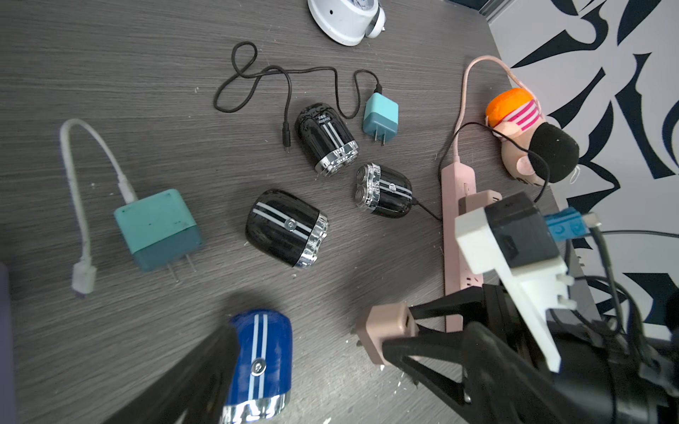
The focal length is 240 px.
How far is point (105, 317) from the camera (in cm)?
16.6
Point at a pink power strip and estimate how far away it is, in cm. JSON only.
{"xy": [458, 177], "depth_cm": 33.5}
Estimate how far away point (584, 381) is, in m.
0.135
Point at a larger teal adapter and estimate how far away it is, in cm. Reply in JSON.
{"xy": [156, 223], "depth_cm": 16.9}
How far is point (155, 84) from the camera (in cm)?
21.5
